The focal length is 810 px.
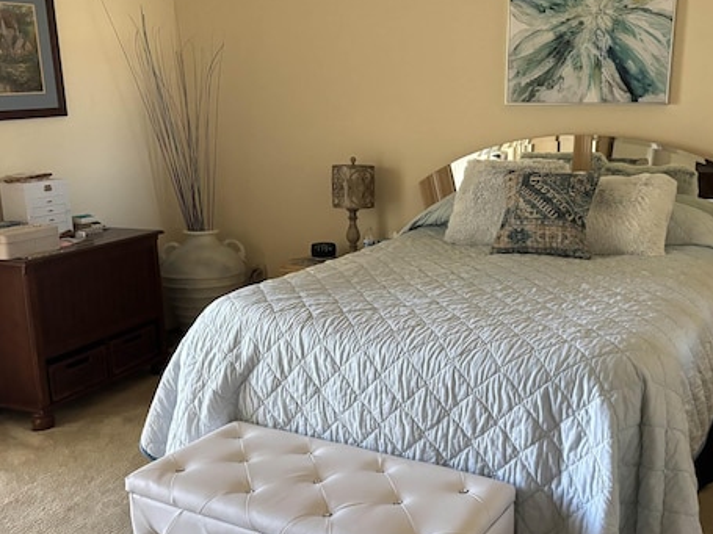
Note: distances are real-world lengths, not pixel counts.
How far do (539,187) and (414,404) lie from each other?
4.90ft

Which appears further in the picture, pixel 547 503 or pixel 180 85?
pixel 180 85

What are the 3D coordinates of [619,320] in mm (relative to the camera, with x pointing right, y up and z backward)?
(754, -152, -2284)

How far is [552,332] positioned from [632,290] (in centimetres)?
60

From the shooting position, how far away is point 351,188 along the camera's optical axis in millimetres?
4237

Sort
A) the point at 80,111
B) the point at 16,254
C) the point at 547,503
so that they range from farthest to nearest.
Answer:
the point at 80,111
the point at 16,254
the point at 547,503

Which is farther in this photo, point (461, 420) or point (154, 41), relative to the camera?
point (154, 41)

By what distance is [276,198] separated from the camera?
4.82m

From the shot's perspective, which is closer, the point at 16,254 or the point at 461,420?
the point at 461,420

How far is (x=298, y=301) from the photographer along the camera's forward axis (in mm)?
2591

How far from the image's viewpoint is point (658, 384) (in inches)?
78.5

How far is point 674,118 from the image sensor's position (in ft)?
12.1

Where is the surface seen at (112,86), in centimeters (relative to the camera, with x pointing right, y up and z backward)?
(-127, 94, -440)

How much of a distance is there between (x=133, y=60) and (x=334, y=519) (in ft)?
11.1

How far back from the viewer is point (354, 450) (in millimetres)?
2191

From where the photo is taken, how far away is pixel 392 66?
432 cm

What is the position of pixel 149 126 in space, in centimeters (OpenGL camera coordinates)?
(-115, 78, -468)

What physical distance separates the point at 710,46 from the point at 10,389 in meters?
3.40

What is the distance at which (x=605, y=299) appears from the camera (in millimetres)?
2531

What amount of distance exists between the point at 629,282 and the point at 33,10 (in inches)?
116

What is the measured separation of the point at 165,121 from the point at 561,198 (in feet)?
8.14

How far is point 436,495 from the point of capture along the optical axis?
6.25 feet

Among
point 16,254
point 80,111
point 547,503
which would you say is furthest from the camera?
point 80,111
